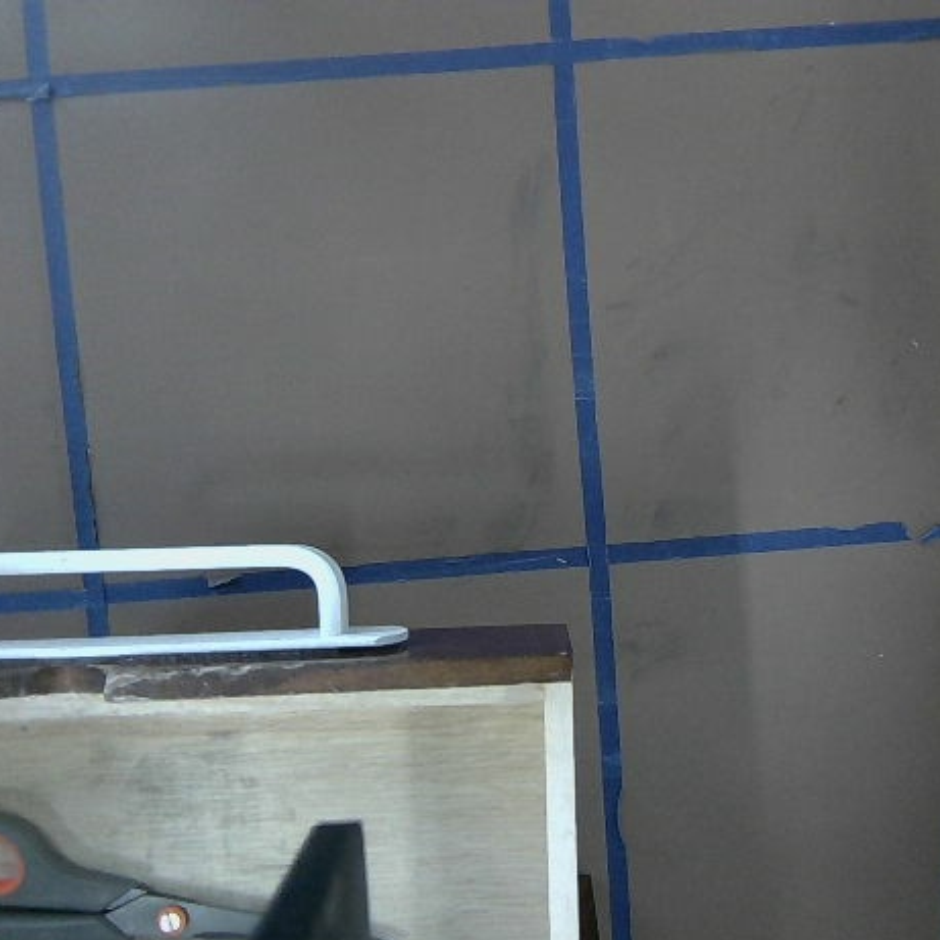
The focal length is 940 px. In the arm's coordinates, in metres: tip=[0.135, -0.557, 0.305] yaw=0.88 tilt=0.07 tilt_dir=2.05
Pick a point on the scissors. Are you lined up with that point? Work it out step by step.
Scissors: pixel (43, 898)
Going straight down, the gripper lands at: (588, 588)
Offset right in the image ≈ -0.201 m
Offset up in the image ≈ -0.091 m
Image right, in the arm's axes = (cos(yaw), sin(yaw)) = (cos(0.88), sin(0.88)) = (0.637, 0.771)
Image up, in the arm's axes = (-sin(yaw), cos(yaw)) = (-0.771, 0.637)
Move = offset right · image right + offset up · image up = -0.201 · (0.637, 0.771) + (-0.091) · (-0.771, 0.637) = (-0.058, -0.213) m
Goal = tip + move = (0.135, -0.557) + (-0.058, -0.213) = (0.077, -0.770) m
Distance to move = √((-0.058)² + (-0.213)²) = 0.221 m
Lined up (within 0.02 m)? 0.221 ≥ 0.02, so no
